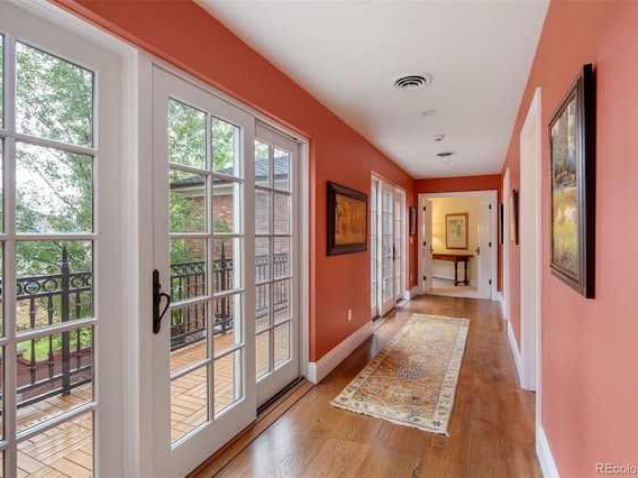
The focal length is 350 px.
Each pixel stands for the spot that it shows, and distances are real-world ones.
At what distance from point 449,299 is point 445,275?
2655 millimetres

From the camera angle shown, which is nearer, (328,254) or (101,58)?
(101,58)

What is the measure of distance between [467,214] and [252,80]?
7509 mm

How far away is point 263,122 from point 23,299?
5.50 feet

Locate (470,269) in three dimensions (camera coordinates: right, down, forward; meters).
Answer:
(3.72, 0.76, 8.66)

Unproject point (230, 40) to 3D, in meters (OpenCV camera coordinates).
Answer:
(-0.49, -1.10, 1.91)

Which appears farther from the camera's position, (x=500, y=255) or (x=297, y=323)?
(x=500, y=255)

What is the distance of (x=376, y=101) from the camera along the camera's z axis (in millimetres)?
2930

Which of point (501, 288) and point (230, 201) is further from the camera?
point (501, 288)

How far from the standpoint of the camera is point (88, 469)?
4.45 feet

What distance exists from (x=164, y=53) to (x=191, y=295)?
115cm

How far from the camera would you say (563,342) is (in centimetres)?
148

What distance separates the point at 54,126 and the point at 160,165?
1.34 ft

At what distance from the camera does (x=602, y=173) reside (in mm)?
1023

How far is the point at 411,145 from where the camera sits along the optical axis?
437 cm

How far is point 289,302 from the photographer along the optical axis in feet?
8.95

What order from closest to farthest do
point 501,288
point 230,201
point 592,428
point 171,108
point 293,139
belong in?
point 592,428 → point 171,108 → point 230,201 → point 293,139 → point 501,288

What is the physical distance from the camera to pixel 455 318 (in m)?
5.03

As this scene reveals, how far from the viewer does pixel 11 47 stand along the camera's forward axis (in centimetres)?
110

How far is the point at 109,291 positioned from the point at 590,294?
1724mm

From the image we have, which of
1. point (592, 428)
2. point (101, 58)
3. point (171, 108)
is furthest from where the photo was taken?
point (171, 108)

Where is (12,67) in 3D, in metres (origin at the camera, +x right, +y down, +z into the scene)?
(-1.00, -0.56, 1.10)

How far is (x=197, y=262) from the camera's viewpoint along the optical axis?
5.92 feet
